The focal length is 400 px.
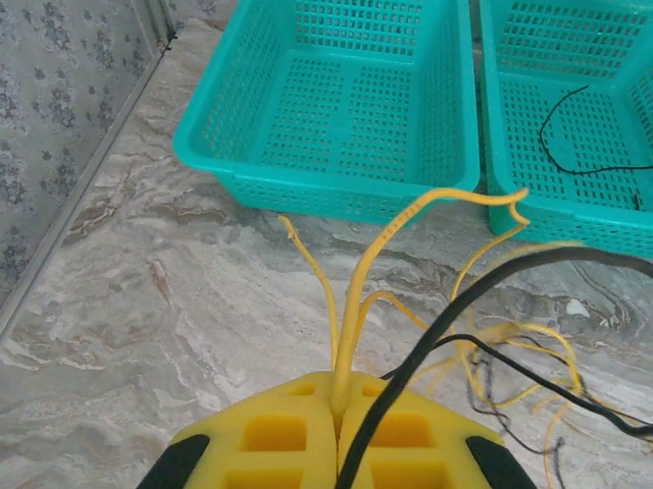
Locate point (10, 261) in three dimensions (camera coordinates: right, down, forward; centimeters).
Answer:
(-34.2, 1.7, 42.2)

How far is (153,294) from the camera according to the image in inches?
15.02

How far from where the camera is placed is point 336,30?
54.7 cm

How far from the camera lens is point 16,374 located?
34.0cm

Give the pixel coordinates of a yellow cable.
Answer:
[357,295]

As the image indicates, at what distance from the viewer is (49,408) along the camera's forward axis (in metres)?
0.328

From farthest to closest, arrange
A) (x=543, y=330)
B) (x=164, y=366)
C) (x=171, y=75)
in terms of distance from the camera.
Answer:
(x=171, y=75) > (x=543, y=330) > (x=164, y=366)

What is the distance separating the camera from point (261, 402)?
0.247ft

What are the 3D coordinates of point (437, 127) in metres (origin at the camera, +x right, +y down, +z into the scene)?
(0.115, -0.128, 0.434)

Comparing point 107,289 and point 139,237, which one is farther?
point 139,237

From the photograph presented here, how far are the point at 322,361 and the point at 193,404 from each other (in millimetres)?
114

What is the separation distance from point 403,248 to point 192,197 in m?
0.237

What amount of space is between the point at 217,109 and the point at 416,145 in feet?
0.759

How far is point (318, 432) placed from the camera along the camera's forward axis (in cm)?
6.5

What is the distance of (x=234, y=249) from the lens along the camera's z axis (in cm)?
41.0

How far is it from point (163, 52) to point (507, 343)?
63.5cm

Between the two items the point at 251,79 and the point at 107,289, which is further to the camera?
the point at 251,79

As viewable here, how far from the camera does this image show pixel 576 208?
0.317 metres
